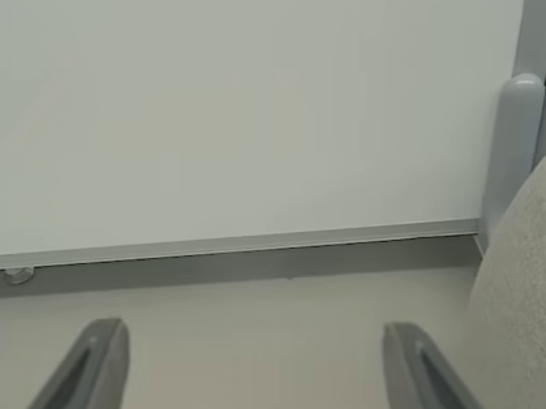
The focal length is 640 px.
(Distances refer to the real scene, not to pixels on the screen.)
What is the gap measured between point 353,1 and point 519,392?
0.366 m

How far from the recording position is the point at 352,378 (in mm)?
625

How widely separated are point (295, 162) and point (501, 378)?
347mm

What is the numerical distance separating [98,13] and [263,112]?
0.172 metres

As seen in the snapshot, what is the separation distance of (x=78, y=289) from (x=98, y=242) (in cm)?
10.1

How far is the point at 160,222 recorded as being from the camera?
693 millimetres

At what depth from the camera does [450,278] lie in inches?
28.88

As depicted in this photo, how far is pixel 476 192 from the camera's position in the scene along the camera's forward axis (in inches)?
26.91

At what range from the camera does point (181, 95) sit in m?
0.612

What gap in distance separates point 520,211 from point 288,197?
1.072 ft

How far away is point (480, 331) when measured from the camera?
40.5 centimetres

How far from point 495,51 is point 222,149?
0.263 metres

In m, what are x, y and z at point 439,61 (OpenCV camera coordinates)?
(0.148, -0.125, 0.604)

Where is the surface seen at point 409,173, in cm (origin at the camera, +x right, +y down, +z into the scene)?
(13.7, -2.9, 66.8)

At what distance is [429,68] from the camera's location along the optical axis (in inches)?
23.92

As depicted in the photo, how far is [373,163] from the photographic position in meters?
0.660

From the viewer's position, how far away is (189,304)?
2.399 ft

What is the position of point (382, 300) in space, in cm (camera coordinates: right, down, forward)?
(12.1, 10.7, 71.3)
